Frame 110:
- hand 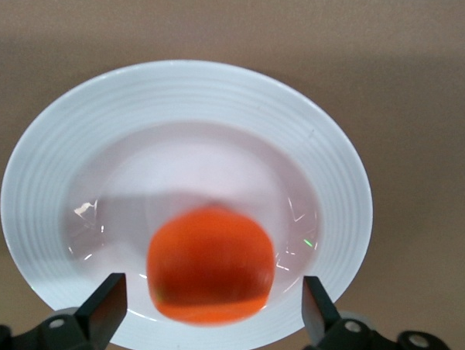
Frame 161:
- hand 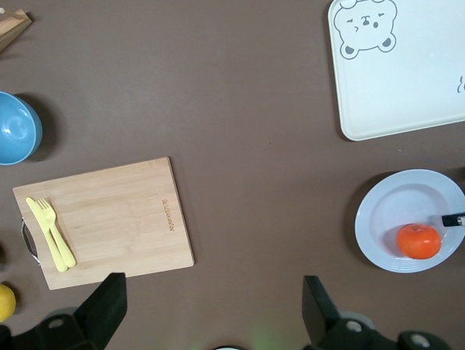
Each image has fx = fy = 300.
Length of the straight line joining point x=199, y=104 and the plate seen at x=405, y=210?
473 mm.
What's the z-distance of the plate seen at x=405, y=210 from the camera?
616 mm.
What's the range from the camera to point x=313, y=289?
133 mm.
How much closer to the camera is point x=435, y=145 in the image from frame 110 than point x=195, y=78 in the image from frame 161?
385 mm.
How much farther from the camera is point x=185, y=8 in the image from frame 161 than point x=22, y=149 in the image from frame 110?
403 mm.
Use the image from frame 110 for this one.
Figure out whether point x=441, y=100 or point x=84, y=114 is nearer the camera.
Point x=84, y=114.
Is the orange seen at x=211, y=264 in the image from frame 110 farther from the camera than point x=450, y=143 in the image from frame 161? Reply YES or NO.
NO.
